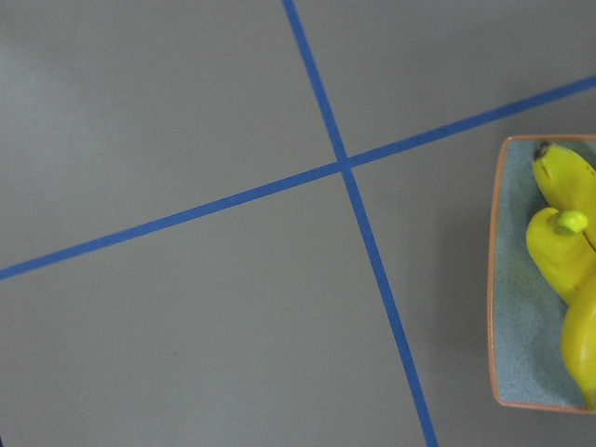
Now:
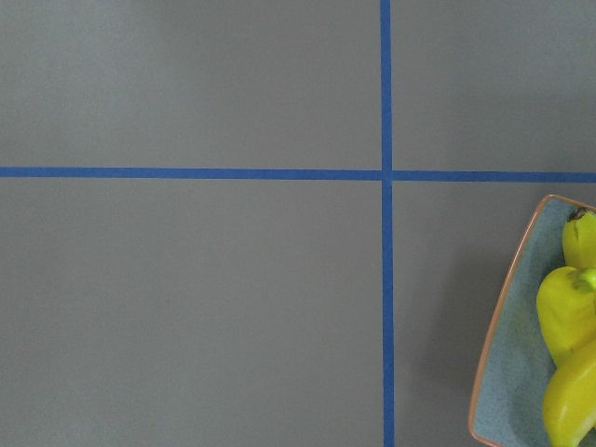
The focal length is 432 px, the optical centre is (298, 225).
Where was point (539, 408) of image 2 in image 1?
[562, 352]
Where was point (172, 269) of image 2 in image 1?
[168, 324]
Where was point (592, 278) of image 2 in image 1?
[570, 222]
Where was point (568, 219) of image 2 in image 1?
[534, 157]
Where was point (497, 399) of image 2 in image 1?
[516, 359]
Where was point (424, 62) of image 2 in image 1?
[345, 36]
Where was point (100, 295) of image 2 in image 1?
[111, 370]
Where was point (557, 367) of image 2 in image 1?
[568, 305]
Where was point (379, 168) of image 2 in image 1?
[334, 159]
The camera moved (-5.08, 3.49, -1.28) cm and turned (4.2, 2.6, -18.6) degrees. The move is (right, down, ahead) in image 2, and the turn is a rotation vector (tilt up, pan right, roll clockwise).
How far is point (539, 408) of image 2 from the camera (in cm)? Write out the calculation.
In image 1: (562, 352)
Lens distortion: small
Without the rotation = (562, 352) rotated by (-4.2, -2.6, 18.6) degrees = (485, 459)
Parallax in x = 485 − 539 = -54 px
Pixels from centre = 485 − 298 = 187 px
Depth = (focal length × move right − pixels from centre × move ahead) / parallax = (432 × (-5.08) − 187 × (-1.28)) / (-54) = (-2194.56 − (-239.36)) / (-54) = -1955.2 / (-54) = 36.2 cm
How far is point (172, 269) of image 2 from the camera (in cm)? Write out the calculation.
In image 1: (168, 324)
Lens distortion: small
Without the rotation = (168, 324) rotated by (-4.2, -2.6, 18.6) degrees = (113, 307)
Parallax in x = 113 − 172 = -59 px
Pixels from centre = 113 − 298 = -185 px
Depth = (focal length × move right − pixels from centre × move ahead) / parallax = (432 × (-5.08) − (-185) × (-1.28)) / (-59) = (-2194.56 − 236.8) / (-59) = -2431.36 / (-59) = 41.2 cm
